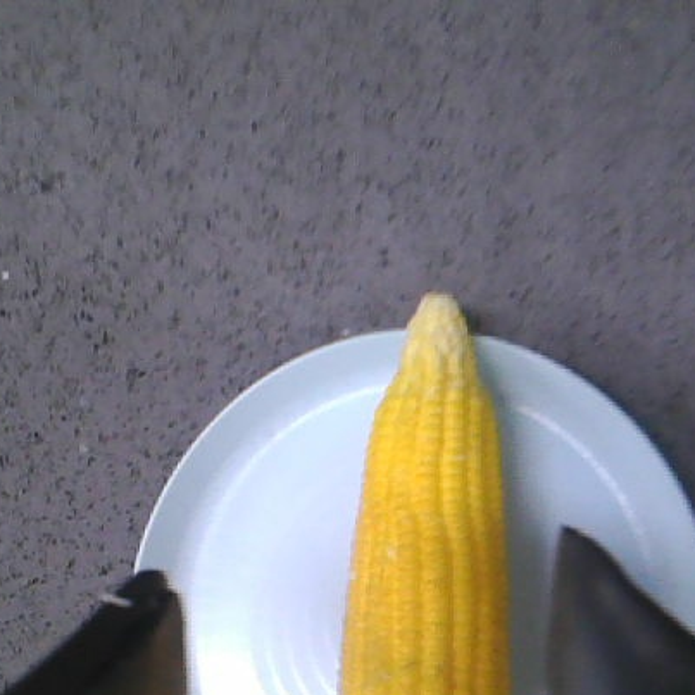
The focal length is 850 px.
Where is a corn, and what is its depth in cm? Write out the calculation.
Pixel: (423, 694)
Endpoints: (352, 560), (504, 560)
Size in pixels = 504 - 352 = 152 px
Real size ≈ 4.5 cm
Depth = focal length × real size / size in pixels = 850 × 4.5 / 152 = 25.2 cm
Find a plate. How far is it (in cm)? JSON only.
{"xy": [247, 535], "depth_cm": 29.5}
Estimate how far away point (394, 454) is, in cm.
25.6
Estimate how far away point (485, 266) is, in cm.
30.9
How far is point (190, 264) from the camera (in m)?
0.33
